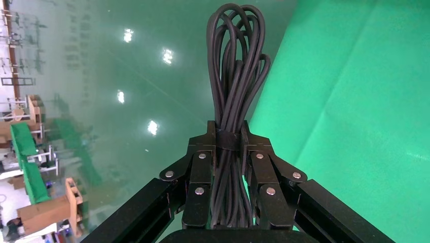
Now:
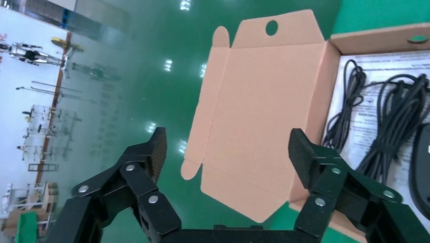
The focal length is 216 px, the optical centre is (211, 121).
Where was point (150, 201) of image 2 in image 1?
on the gripper
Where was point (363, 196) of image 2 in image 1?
on the gripper
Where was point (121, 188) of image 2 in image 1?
on the gripper
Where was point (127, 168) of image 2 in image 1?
on the gripper
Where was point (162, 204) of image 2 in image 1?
on the gripper
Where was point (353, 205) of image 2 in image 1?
on the gripper
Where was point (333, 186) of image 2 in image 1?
on the gripper
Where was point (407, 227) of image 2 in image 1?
on the gripper
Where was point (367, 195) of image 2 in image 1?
on the gripper
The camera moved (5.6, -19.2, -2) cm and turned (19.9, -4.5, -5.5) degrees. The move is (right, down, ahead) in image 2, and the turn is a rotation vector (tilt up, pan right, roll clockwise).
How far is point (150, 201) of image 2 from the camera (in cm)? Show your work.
In image 1: it moves with the camera, so can't triangulate
Estimated depth: about 8.7 cm
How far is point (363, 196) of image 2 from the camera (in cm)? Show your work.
In image 1: it moves with the camera, so can't triangulate
Estimated depth: about 10.1 cm
